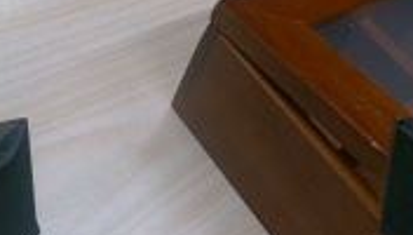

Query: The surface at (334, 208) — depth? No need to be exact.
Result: Approx. 174 mm
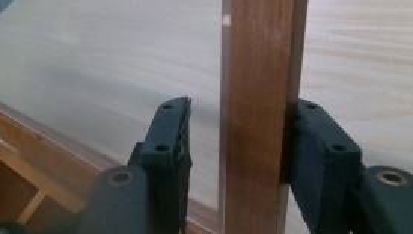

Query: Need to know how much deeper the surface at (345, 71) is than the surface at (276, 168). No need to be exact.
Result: Approx. 120 mm
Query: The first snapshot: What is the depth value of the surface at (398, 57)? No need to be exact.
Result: Approx. 203 mm
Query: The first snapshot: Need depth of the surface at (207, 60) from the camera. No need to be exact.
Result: Approx. 196 mm
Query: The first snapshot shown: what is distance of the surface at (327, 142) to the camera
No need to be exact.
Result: Approx. 172 mm
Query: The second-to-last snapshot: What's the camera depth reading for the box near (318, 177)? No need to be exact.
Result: Approx. 175 mm
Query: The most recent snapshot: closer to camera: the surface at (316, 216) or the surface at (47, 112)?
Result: The surface at (316, 216)
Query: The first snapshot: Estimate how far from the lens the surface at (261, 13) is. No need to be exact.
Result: Approx. 184 mm
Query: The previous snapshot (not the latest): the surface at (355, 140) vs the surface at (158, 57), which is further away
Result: The surface at (158, 57)
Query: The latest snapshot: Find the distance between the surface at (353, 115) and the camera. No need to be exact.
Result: Approx. 189 mm
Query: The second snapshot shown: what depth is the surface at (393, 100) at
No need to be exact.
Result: Approx. 184 mm
